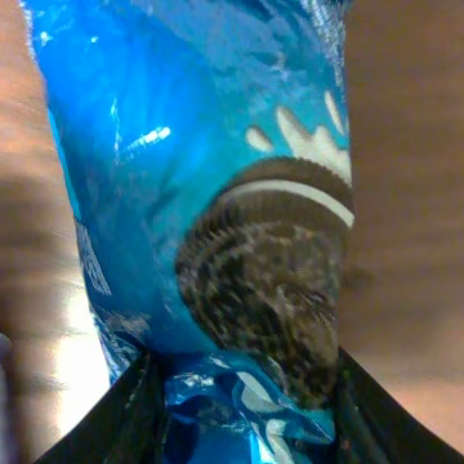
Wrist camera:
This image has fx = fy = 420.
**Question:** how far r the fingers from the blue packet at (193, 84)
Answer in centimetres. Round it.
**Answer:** 7

